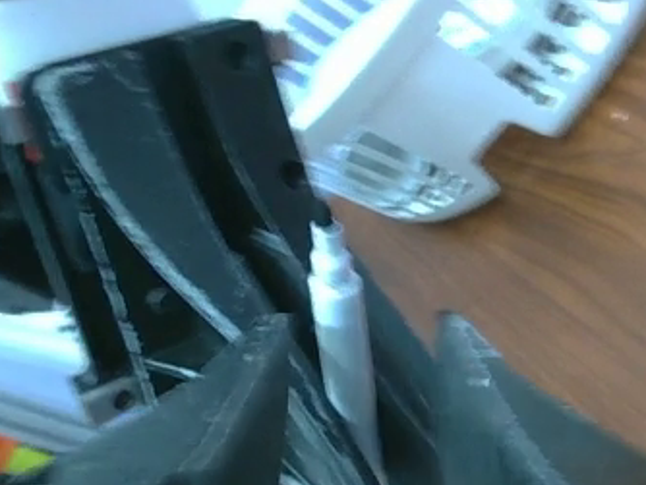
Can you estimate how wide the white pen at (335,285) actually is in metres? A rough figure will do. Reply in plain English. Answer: It's about 0.01 meters across.
